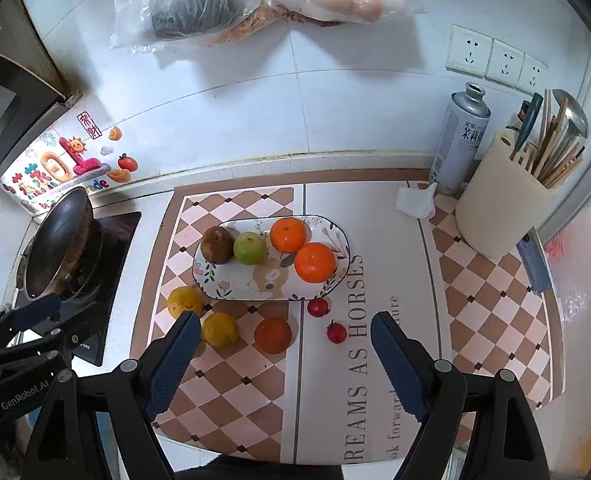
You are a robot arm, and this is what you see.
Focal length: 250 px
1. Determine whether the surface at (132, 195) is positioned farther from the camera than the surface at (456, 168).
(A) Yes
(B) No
(A) Yes
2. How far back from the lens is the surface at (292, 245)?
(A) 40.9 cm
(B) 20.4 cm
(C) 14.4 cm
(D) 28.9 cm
(A) 40.9 cm
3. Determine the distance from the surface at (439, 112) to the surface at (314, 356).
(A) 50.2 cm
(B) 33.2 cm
(A) 50.2 cm
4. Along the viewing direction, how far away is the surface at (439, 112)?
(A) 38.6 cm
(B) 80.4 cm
(A) 38.6 cm
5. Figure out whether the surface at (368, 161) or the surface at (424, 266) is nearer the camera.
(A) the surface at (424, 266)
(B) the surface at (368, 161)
(A) the surface at (424, 266)
